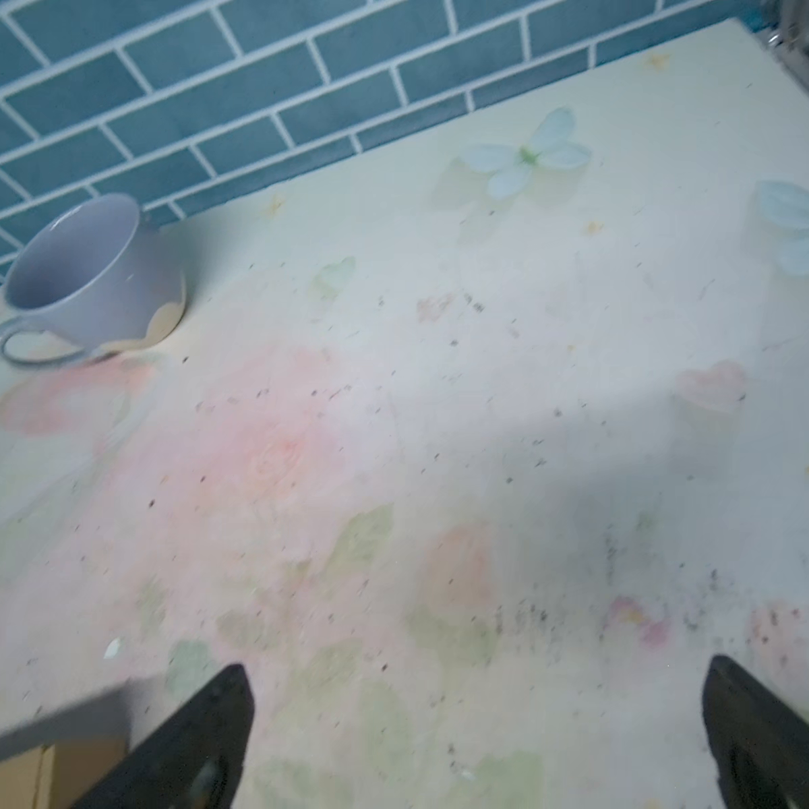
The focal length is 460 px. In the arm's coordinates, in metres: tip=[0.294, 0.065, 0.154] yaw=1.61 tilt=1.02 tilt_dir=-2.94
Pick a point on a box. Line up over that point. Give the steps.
Box: at (70, 770)
Going straight down, the gripper lands at: (546, 698)
Offset right in the picture ≈ -0.231 m
Offset up in the picture ≈ -0.027 m
Picture right, in the arm's axes = (cos(yaw), sin(yaw)) = (cos(1.61), sin(1.61)) = (-0.039, 0.999)
Picture up, in the arm's axes = (-sin(yaw), cos(yaw)) = (-0.999, -0.039)
Move = offset right × picture right + offset up × picture up = -0.231 × (-0.039, 0.999) + (-0.027) × (-0.999, -0.039) = (0.036, -0.230) m
New position = tip + move = (0.294, 0.065) + (0.036, -0.230) = (0.330, -0.165) m
Distance to move = √(0.036² + (-0.230)²) = 0.233 m
Already lined up (within 0.02 m)? 0.233 ≥ 0.02, so no
